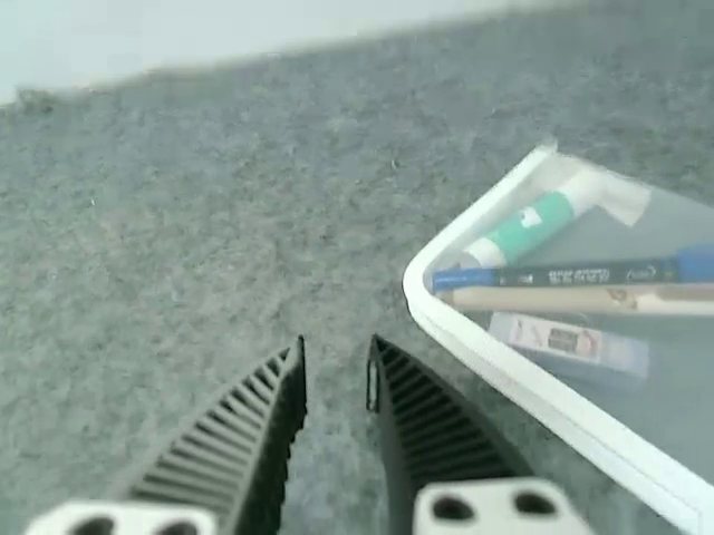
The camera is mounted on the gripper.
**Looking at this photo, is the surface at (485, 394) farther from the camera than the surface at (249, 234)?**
Nope

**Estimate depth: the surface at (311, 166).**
10.4 inches

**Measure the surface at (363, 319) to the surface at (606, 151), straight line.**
5.6 inches

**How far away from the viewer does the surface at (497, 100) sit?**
10.8 inches

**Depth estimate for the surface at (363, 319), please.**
8.4 inches

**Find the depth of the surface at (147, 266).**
9.6 inches

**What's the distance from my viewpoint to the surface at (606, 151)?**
9.5 inches

